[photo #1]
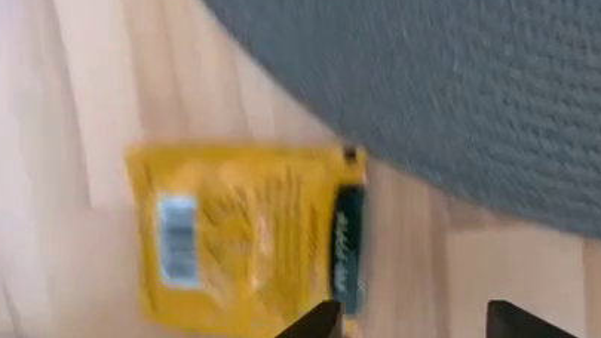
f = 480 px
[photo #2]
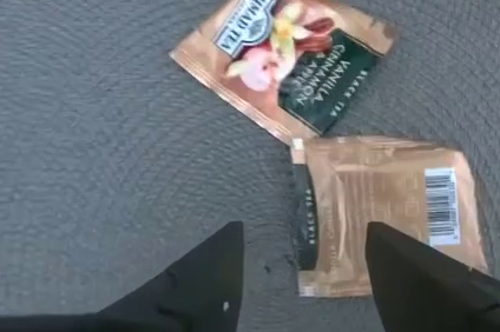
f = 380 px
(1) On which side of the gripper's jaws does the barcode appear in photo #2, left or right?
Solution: right
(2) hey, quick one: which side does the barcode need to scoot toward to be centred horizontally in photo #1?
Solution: right
